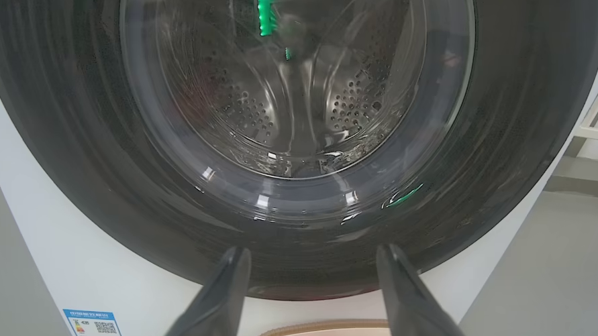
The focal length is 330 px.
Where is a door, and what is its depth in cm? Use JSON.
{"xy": [51, 135], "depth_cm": 27.0}
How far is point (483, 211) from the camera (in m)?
0.336
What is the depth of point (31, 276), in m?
0.612
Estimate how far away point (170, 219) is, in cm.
33.1
